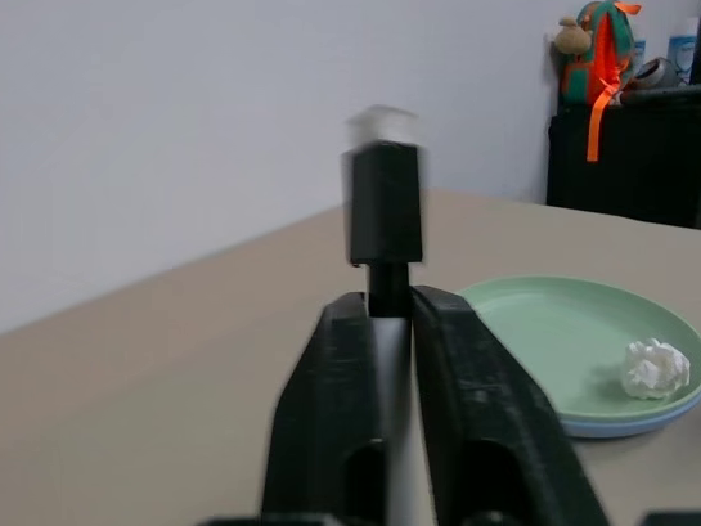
How far away does the spot at pixel x=399, y=347 sit from the point where this was shot? Tell me briefly.
I'd say 9.8 centimetres.
I'd like the distance from the camera to the spot at pixel x=166, y=418. Tell me briefly.
35.4 centimetres.
Nearer to camera: the spot at pixel x=557, y=463, or the spot at pixel x=120, y=275? Tell me briefly.
That would be the spot at pixel x=557, y=463.
Distance to the spot at pixel x=157, y=274 exceeds distance to the spot at pixel x=374, y=176 by how much? Tell me briefly.
Something like 49.0 centimetres.
Let me know the depth of the spot at pixel x=108, y=428. Tell me briefly.
I'd say 34.7 centimetres.
Taking depth into account, what's the distance between the spot at pixel x=108, y=428 and the spot at pixel x=557, y=463? Tell me briefly.
Somewhere around 35.6 centimetres.
Please determine how far apart the spot at pixel x=399, y=347 and the spot at pixel x=157, y=274 are. Tell me briefly.
Close to 54.6 centimetres.
